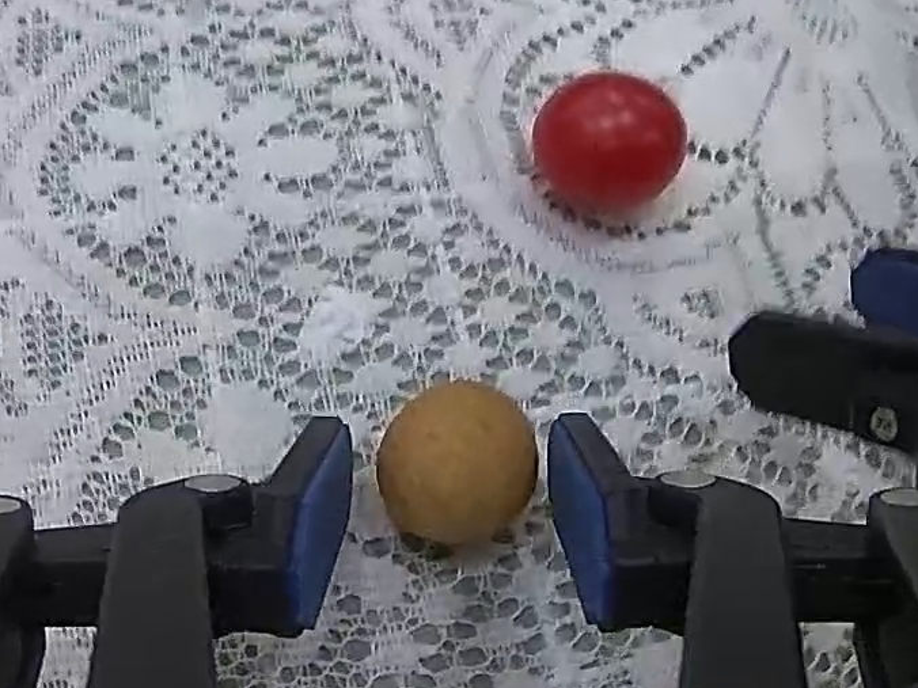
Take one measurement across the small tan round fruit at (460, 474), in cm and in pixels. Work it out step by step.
Actual size ≈ 2.7 cm
Edge pixels: (431, 386), (484, 544)
Size in the image = √((484 − 431)² + (544 − 386)²) = 167 px
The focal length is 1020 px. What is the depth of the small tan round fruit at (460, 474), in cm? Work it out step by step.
Distance = focal length × actual size / size in the image = 1020 × 2.7 / 167 = 16.5 cm
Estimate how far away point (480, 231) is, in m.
0.207
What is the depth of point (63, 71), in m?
0.204
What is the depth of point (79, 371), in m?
0.168
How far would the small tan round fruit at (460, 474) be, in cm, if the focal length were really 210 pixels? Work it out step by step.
Distance = focal length × actual size / size in the image = 210 × 2.7 / 167 = 3.4 cm
